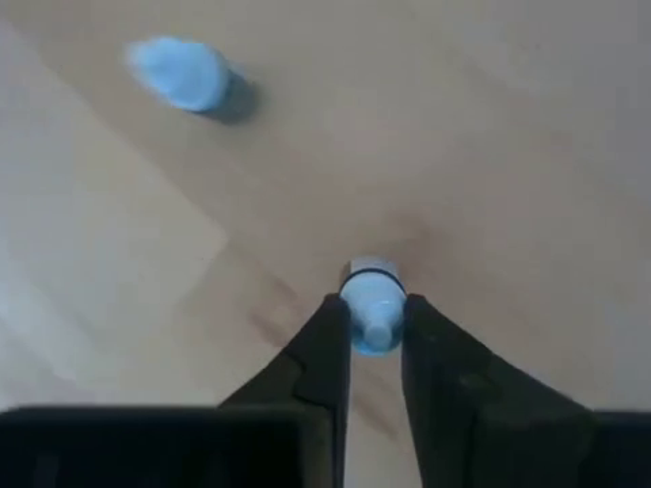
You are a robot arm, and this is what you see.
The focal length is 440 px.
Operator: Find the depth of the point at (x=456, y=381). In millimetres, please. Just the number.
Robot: 64
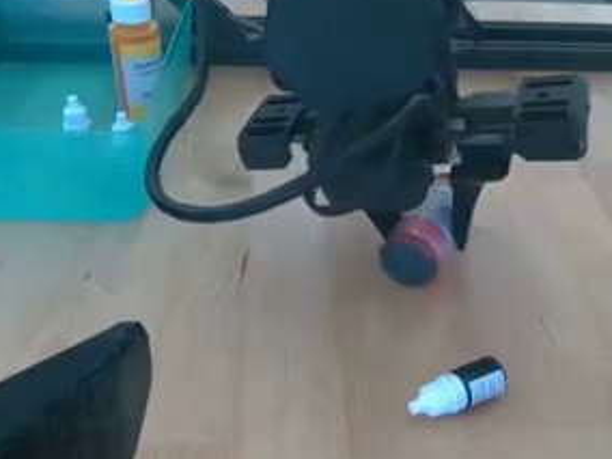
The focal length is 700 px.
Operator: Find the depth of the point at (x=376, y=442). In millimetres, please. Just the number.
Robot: 310
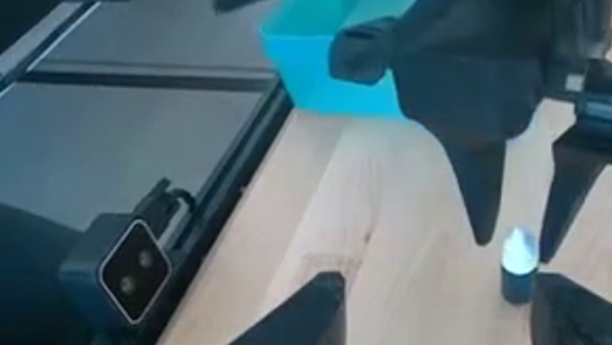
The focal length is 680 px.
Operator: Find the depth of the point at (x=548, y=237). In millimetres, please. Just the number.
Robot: 294
